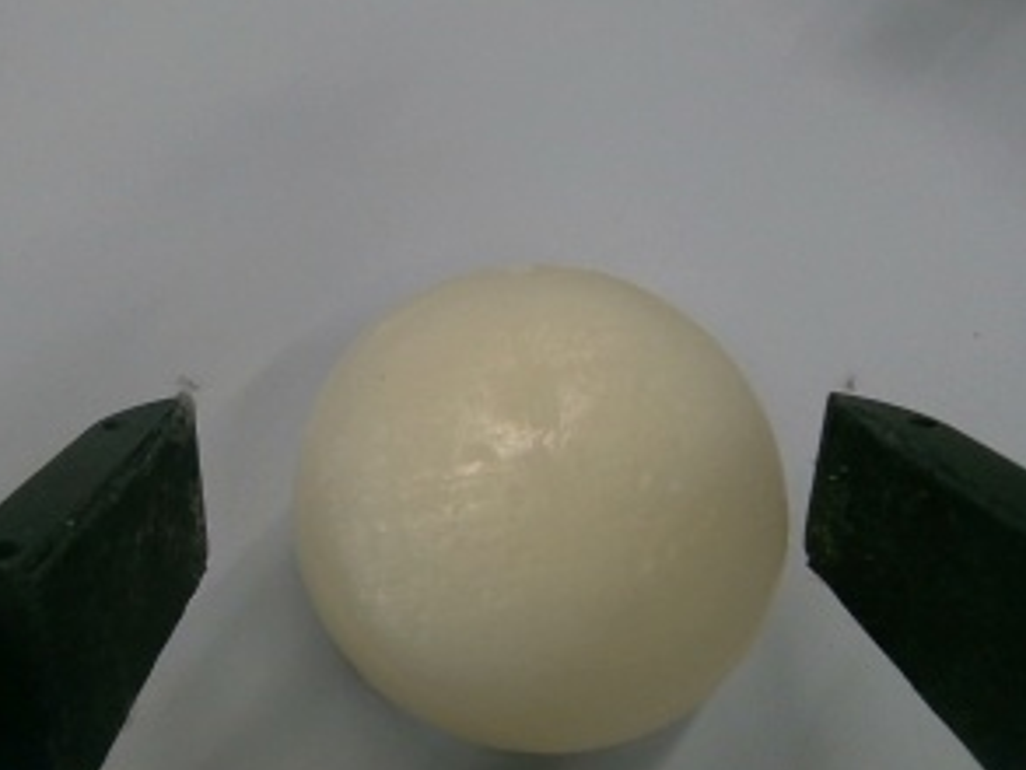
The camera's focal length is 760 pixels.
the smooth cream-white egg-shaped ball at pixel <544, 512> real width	63 millimetres
